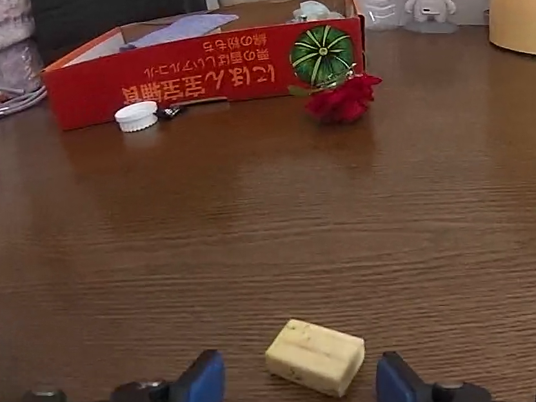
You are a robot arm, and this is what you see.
In reality, the pale yellow block is 2.3cm wide.
The depth of the pale yellow block is 16.4cm.
Taking its longest dimension, the pale yellow block measures about 3.2cm.
